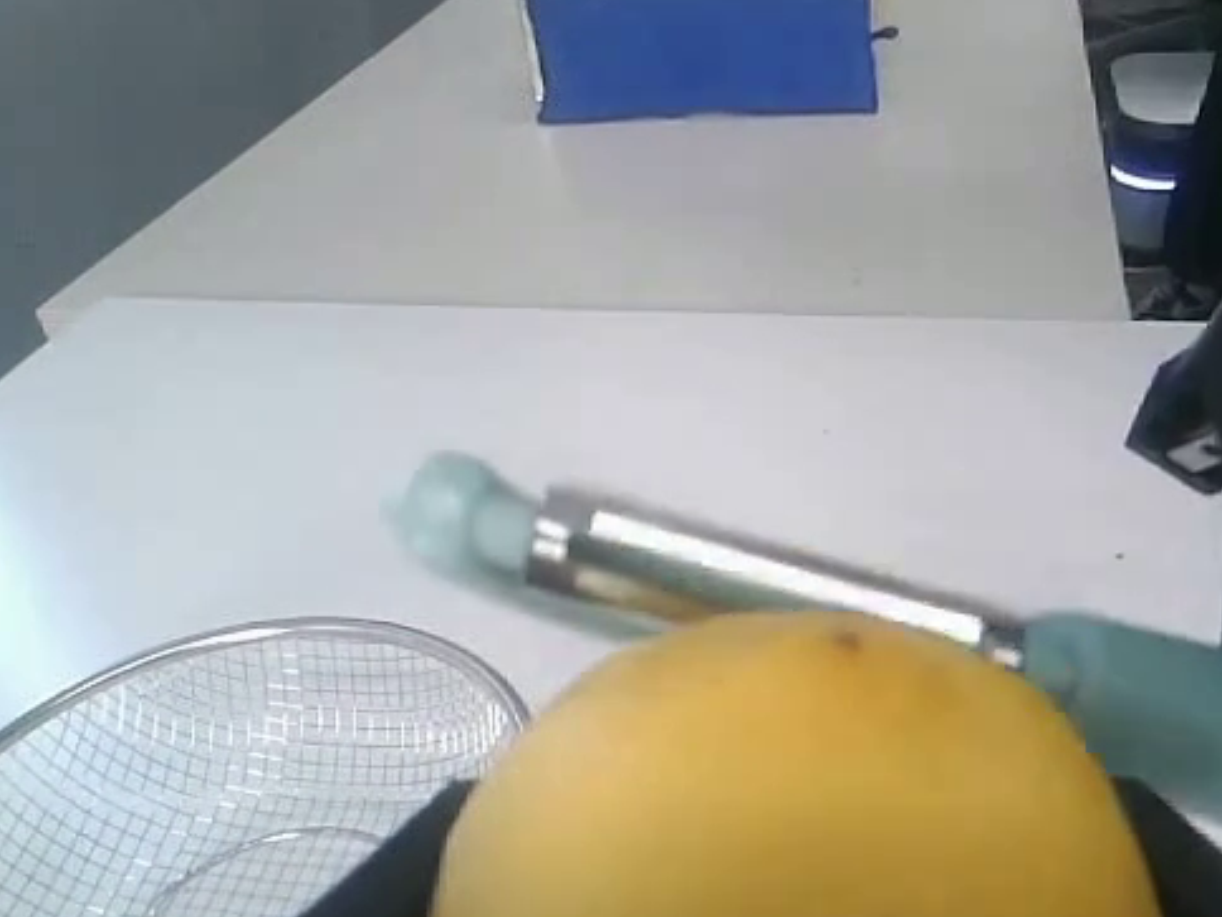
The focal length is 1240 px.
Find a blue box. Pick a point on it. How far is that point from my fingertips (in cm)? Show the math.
Where the fingertips would meet: at (796, 866), depth ≈ 12.0 cm
Blue box: at (622, 49), depth ≈ 105.9 cm
Forward = object depth - fingertip depth = 105.9 - 12.0 = 93.9 cm
Right of the fingertips ≈ -13.5 cm
Down from the fingertips ≈ -44.3 cm
Straight-line distance = √(forward² + right² + down²) = √(93.9² + (-13.5)² + (-44.3)²) = 104.7 cm
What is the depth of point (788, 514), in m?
0.58
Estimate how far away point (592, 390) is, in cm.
69.6
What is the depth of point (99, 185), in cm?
133.6
